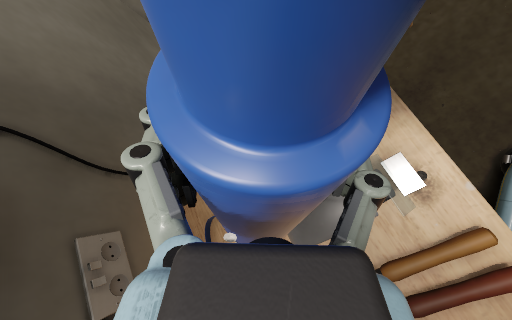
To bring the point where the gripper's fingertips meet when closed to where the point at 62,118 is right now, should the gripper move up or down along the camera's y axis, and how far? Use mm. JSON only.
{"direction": "up", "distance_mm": 74}

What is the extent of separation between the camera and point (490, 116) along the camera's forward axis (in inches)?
41.50

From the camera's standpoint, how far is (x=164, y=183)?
78mm

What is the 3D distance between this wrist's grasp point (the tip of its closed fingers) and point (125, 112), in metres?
0.728

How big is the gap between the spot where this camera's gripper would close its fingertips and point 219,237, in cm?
50.1

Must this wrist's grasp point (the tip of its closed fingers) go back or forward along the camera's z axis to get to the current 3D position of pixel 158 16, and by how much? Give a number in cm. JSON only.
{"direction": "back", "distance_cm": 10.9}

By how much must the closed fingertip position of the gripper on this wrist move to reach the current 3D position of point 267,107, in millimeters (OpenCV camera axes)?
(-1, 13, -102)

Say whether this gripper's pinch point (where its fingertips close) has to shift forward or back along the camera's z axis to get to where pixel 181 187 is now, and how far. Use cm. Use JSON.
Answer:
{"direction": "back", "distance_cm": 3.0}

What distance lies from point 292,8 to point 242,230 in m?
0.110

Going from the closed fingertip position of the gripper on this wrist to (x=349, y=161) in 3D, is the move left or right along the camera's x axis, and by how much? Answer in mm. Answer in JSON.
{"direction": "right", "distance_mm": 20}

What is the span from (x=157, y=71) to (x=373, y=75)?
59 millimetres

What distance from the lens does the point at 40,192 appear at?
419 millimetres

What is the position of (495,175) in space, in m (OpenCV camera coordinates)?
(1.072, 0.069, 1.026)

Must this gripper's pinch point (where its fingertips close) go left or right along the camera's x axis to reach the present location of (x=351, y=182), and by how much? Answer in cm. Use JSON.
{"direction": "right", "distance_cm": 4.1}

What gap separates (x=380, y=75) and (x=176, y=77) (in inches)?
2.35

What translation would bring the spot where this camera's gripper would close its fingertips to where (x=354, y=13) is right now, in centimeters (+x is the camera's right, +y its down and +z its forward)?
(0.8, 0.5, -11.6)

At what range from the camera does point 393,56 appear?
1.252 m

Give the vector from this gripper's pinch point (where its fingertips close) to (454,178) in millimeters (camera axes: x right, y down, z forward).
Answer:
(340, 55, 252)

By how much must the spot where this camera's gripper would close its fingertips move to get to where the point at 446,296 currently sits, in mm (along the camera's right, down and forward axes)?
(296, 238, 216)

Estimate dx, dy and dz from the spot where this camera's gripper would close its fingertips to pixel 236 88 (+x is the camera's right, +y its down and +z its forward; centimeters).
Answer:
(-0.7, 1.1, -10.5)
